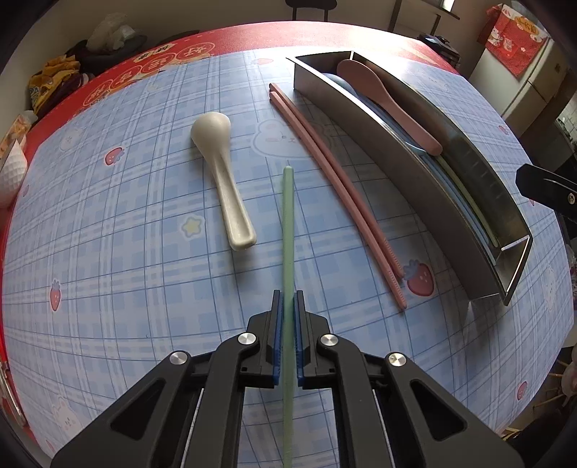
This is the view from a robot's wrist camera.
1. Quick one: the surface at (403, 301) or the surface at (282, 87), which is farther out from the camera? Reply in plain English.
That's the surface at (282, 87).
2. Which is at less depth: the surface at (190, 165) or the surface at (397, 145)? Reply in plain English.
The closer one is the surface at (397, 145).
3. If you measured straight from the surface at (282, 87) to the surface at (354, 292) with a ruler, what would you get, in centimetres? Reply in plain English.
approx 21.9 cm
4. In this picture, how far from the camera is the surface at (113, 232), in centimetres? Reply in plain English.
The depth is 14.3 cm.
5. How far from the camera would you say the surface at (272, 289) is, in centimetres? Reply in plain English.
13.2 cm or so.
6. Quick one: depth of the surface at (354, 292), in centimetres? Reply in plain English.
Somewhere near 13.3 cm.
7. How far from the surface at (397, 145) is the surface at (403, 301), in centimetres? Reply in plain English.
roughly 10.5 cm
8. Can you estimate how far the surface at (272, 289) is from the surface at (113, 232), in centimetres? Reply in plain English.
Estimated: 14.0 cm.
